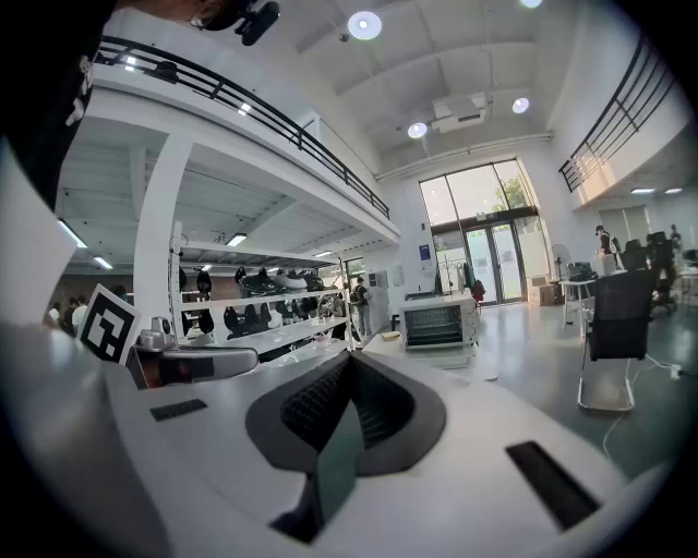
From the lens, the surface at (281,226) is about 330.1 cm away.
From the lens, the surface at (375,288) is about 530.3 cm away.
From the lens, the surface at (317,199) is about 215.8 cm away.
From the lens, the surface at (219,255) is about 127.2 cm away.
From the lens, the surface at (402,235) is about 523.7 cm away.
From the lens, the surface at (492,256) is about 393.7 cm away.
